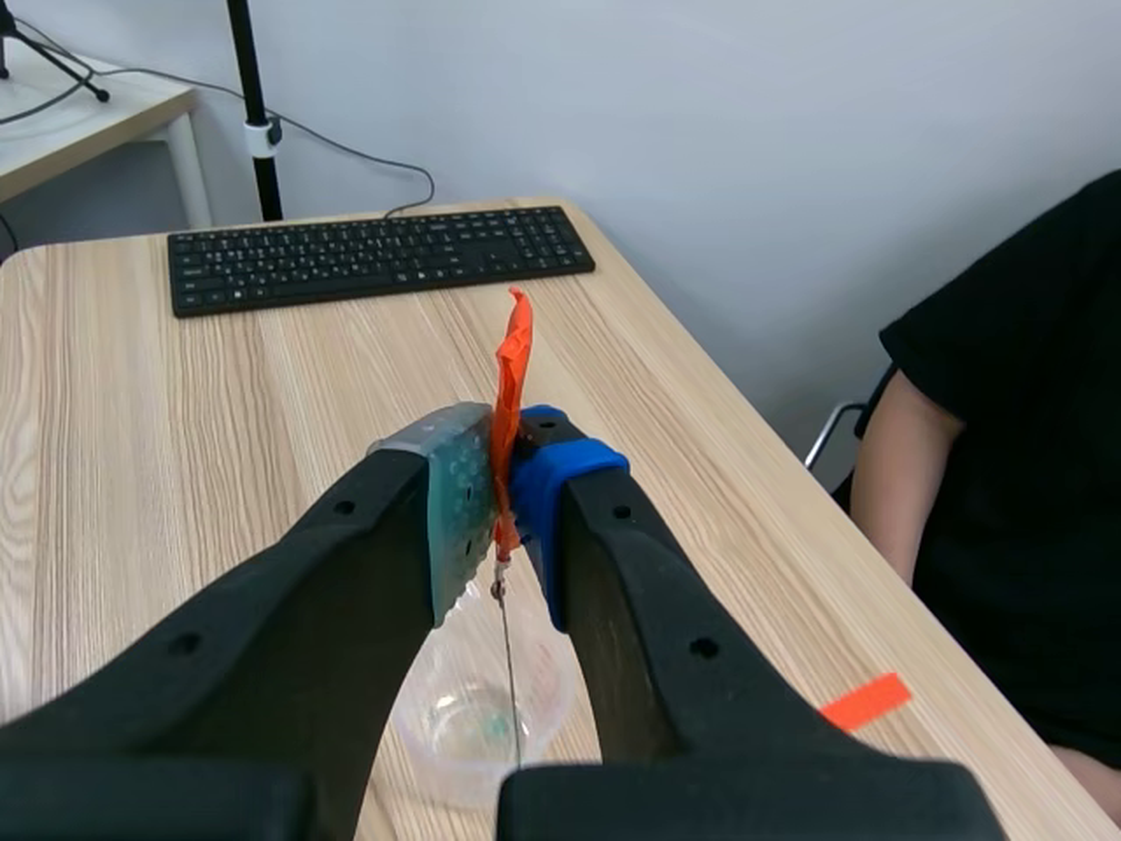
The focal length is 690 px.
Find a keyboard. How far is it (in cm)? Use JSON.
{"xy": [239, 270], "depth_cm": 65.3}
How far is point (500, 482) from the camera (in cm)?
12.6
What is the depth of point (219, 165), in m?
1.005
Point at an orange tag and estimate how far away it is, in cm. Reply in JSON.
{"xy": [508, 421], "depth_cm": 12.0}
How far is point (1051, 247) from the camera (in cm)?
56.6
